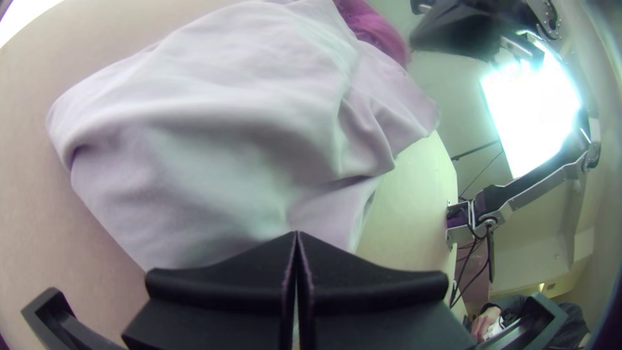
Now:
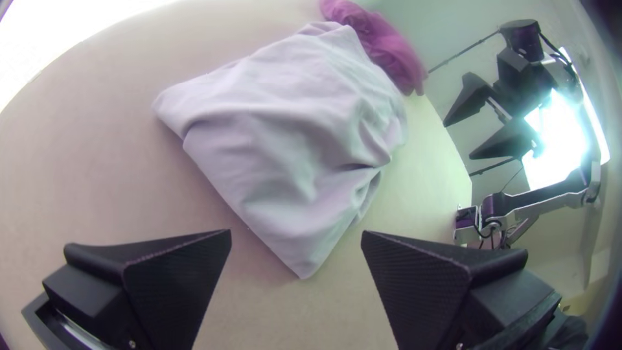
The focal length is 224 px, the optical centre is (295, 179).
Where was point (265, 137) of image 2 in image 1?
[182, 165]
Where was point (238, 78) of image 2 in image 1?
[150, 60]
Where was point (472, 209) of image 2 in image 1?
[464, 205]
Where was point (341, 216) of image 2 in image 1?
hidden
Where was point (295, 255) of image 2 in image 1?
hidden
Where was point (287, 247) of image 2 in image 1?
hidden
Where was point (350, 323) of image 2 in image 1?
out of view
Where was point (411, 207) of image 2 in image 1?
[405, 214]
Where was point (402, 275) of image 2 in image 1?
on the gripper
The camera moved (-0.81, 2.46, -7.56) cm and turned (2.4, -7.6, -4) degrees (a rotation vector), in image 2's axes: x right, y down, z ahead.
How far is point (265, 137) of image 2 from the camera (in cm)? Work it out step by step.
Match in image 1: (182, 165)
Lens distortion: too large to triangulate
Depth ≈ 14.9 cm
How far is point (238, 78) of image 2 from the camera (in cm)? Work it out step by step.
Match in image 1: (150, 60)
Lens distortion: too large to triangulate
Depth ≈ 16.6 cm
